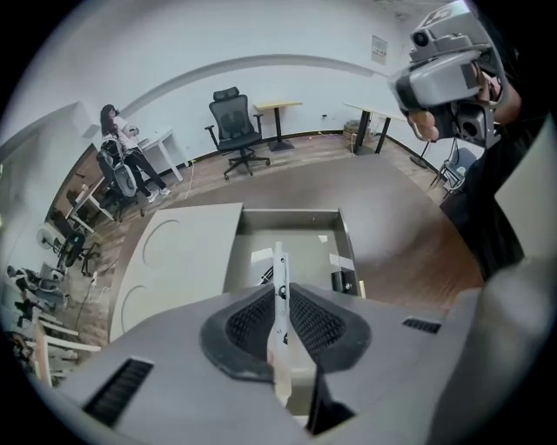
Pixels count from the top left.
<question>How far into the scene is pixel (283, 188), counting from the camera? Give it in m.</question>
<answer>0.27</answer>
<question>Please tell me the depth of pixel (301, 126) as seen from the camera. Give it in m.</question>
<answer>2.15</answer>
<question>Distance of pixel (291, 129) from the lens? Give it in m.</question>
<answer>2.14</answer>
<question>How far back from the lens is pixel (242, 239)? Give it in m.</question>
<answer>0.19</answer>
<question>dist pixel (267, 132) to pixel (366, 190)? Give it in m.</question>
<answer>2.42</answer>
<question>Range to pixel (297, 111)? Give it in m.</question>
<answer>1.91</answer>
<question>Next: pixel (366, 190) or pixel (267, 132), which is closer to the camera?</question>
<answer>pixel (366, 190)</answer>
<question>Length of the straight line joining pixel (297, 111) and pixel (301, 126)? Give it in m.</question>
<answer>0.29</answer>
